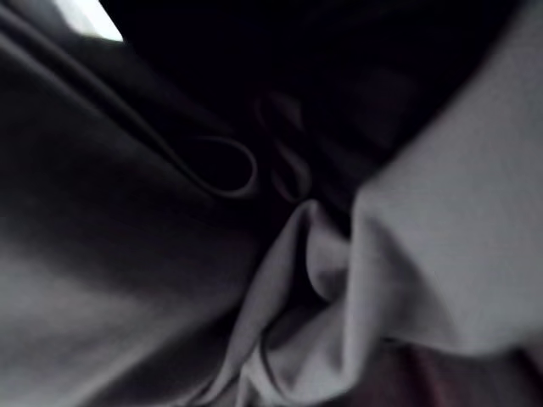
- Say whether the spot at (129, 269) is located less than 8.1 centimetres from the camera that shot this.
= Yes
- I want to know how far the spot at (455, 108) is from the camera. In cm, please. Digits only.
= 5.2
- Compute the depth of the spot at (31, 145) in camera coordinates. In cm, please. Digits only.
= 5.2
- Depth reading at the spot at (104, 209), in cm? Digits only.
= 6.4
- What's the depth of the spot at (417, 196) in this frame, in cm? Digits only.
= 6.1
